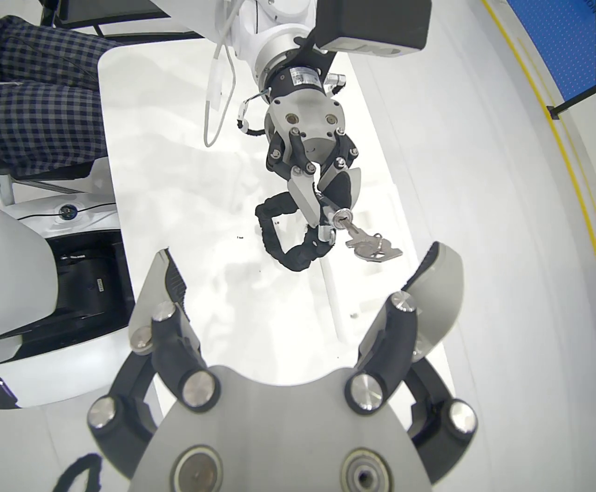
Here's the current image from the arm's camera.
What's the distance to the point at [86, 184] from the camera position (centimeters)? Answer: 96.6 centimeters
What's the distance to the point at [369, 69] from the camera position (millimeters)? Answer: 1443 millimeters
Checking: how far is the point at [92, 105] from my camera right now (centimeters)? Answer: 47.6 centimeters
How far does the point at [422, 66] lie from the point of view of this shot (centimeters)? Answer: 155.5 centimeters
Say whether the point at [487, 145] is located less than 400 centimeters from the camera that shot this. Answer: yes
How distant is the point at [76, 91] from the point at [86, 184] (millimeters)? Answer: 669 millimeters
